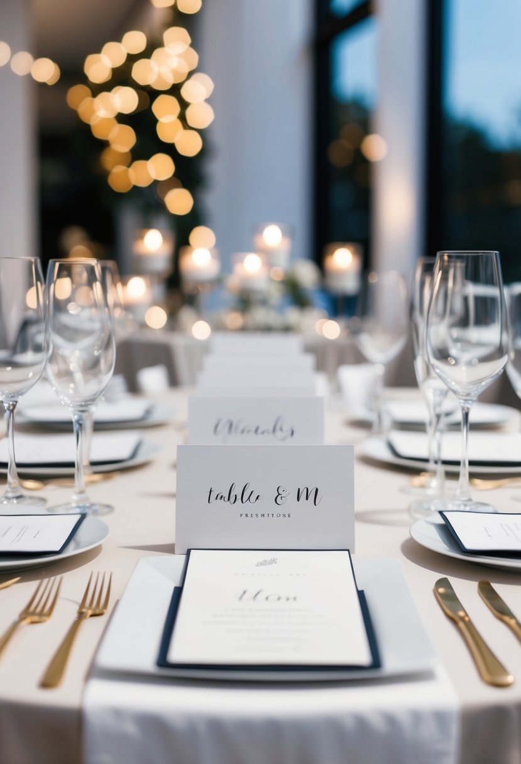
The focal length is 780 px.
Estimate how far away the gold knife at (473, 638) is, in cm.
57.7
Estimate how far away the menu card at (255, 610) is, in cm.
58.3
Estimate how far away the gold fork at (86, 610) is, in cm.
61.5
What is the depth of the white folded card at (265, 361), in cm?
129.2
